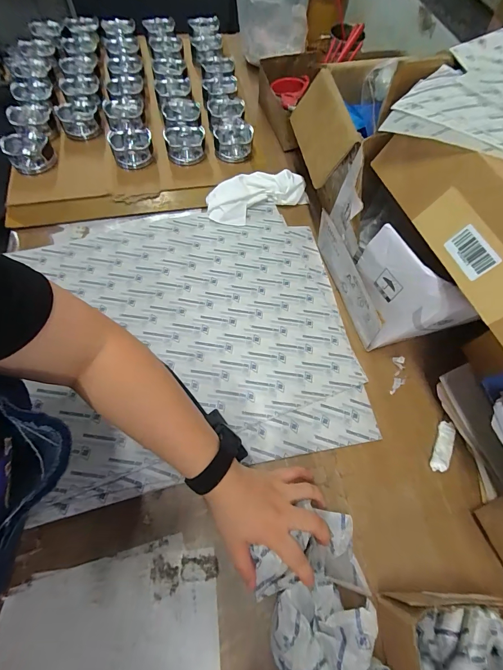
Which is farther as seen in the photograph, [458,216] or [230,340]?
[230,340]

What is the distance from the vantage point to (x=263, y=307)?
0.56 meters

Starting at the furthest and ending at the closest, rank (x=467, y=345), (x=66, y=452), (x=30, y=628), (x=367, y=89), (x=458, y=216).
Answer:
(x=367, y=89), (x=467, y=345), (x=30, y=628), (x=458, y=216), (x=66, y=452)

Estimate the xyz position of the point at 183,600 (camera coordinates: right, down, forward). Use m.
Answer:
(-0.078, 0.304, 0.402)

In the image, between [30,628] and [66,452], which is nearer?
[66,452]

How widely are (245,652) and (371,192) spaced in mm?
629

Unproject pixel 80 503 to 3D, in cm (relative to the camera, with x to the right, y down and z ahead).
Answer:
(-21.5, 20.9, 42.8)

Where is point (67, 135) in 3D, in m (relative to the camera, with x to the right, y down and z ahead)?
(-0.393, -0.429, 0.678)

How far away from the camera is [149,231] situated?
59.7cm

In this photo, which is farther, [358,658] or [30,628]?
[30,628]

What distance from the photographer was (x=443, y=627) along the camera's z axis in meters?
0.37

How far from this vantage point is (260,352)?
1.720 feet

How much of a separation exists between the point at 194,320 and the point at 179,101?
0.53 metres

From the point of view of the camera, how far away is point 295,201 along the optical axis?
64.6cm

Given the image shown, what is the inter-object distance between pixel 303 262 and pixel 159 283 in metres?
0.26

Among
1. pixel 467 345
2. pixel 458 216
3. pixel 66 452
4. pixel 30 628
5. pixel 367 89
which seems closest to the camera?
pixel 66 452

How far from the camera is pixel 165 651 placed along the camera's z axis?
0.38m

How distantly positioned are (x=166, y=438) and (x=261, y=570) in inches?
6.78

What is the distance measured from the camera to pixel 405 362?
1.745 feet

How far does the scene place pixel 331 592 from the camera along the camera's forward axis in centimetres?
36.7

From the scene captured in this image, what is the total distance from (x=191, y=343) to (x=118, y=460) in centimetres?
18.7

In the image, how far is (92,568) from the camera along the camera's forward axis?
0.41 metres

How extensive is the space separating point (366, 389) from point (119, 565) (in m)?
0.40
